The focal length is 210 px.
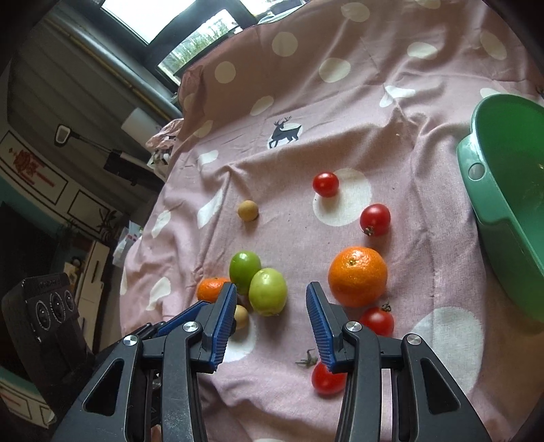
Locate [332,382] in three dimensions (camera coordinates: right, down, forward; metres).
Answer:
(0.043, 0.104, 0.114)

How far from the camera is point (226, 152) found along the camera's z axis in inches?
16.30

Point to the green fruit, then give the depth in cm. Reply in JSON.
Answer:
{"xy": [268, 291], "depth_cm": 17.5}

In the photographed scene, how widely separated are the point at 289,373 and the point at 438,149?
0.246m

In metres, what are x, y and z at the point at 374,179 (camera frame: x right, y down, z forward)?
(0.110, -0.058, 0.200)

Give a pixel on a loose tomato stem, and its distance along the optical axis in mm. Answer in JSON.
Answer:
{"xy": [308, 359], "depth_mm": 152}

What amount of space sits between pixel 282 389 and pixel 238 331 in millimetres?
86

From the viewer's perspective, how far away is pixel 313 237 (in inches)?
8.44

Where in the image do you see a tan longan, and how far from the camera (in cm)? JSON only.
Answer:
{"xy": [240, 316], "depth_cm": 19.2}

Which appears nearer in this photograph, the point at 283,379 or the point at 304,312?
the point at 283,379

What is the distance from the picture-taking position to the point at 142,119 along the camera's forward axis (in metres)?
0.866

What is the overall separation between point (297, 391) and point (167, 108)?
131.9 cm

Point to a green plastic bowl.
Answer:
(490,204)

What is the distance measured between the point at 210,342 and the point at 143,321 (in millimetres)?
310

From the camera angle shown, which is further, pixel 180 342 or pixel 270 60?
pixel 270 60

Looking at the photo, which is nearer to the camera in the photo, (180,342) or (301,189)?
(180,342)

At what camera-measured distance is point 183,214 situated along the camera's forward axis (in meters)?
0.376

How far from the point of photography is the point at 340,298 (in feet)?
0.465

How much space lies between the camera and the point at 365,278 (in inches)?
5.08

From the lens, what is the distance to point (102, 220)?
173.7 centimetres

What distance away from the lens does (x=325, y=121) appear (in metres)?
0.288
